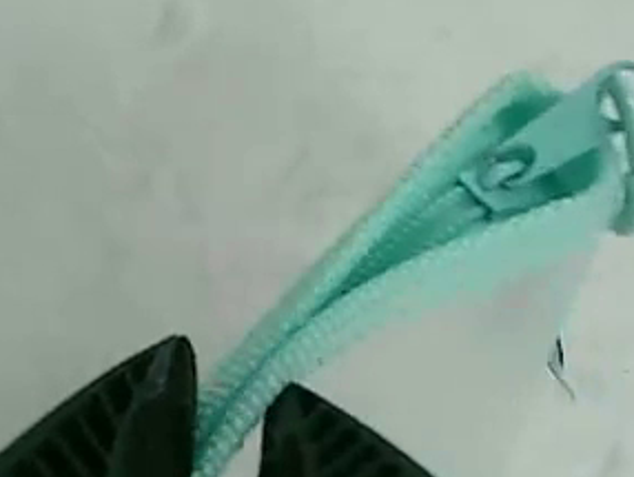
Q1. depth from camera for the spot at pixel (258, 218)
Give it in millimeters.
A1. approx. 293 mm

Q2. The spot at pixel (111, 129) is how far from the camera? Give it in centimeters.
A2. approx. 29.5 cm

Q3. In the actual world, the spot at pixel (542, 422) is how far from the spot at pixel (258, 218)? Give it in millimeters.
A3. approx. 101 mm

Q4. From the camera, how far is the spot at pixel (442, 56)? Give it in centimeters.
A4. approx. 29.6 cm

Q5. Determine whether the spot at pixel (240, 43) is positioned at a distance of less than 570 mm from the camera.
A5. yes

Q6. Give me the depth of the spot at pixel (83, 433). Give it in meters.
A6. approx. 0.111 m

